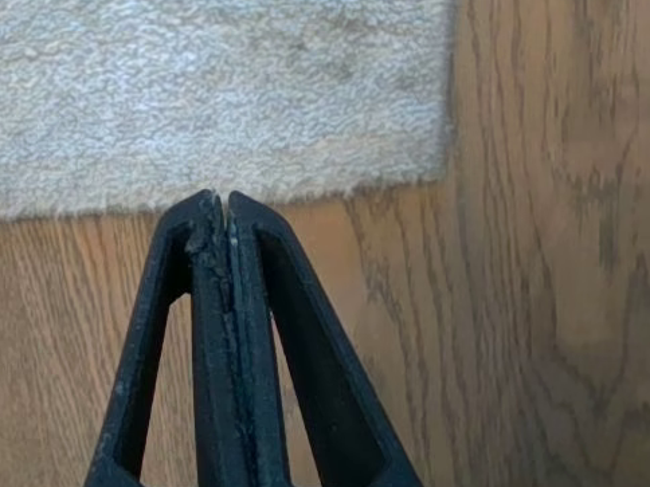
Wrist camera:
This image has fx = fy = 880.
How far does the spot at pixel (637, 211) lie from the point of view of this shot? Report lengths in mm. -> about 510 mm
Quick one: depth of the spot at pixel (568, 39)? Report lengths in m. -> about 0.468 m
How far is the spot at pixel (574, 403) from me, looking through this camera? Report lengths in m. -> about 0.554 m
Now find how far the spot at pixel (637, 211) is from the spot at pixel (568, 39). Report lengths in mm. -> about 105 mm
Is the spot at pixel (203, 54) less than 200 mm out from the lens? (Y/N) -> N
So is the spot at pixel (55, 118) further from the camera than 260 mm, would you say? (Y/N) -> Y
